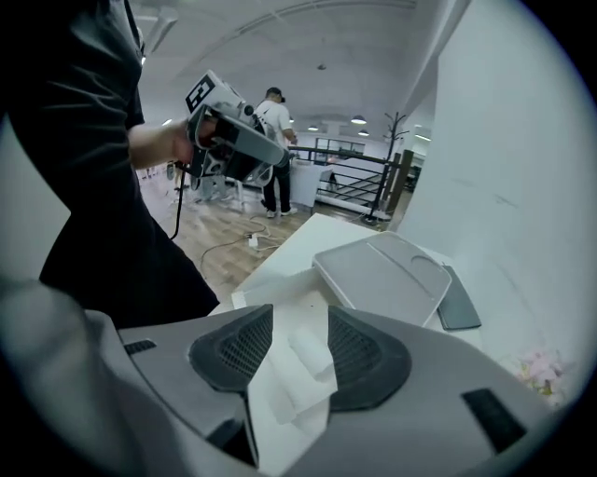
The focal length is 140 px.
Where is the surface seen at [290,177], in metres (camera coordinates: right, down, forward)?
(-0.142, -0.839, 1.878)

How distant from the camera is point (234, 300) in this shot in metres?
0.180

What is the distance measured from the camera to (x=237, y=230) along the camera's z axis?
1.625 metres

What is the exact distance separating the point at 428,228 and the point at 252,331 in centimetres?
106.3

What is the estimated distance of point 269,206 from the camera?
6.070 ft

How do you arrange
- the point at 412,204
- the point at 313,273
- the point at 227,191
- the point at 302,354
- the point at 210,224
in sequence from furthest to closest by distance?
the point at 227,191
the point at 210,224
the point at 412,204
the point at 313,273
the point at 302,354

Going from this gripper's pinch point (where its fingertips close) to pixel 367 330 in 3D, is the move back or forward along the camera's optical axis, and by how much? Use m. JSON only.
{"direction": "back", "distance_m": 0.040}

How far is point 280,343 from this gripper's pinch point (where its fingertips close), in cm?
14.9

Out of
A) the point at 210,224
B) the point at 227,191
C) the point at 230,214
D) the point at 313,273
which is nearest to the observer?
the point at 313,273

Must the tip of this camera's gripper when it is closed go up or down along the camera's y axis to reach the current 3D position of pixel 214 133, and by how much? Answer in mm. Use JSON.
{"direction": "up", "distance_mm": 194}

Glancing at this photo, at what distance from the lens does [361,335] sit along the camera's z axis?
66mm

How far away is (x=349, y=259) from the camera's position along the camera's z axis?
10.15 inches

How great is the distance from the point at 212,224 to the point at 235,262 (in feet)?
2.773

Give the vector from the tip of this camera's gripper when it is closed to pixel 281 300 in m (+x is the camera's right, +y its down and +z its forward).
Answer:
(-0.030, 0.067, 0.146)

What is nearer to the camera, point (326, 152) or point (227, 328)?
point (227, 328)

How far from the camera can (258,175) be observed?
0.700ft

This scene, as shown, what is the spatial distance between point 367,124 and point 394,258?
217.99 inches

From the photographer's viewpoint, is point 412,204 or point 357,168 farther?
point 357,168

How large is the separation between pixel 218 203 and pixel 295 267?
94.27 inches

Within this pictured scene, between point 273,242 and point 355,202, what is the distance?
1791 millimetres

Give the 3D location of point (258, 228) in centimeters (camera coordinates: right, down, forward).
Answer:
(-51.3, -10.5, 168.4)

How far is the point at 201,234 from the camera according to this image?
1527 millimetres

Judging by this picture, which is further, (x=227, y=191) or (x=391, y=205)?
(x=227, y=191)

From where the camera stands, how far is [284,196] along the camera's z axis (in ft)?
5.995

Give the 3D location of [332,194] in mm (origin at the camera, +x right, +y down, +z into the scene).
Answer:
(599, -812, 2553)

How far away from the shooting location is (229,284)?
1.056 metres

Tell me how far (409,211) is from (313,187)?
1.198 metres
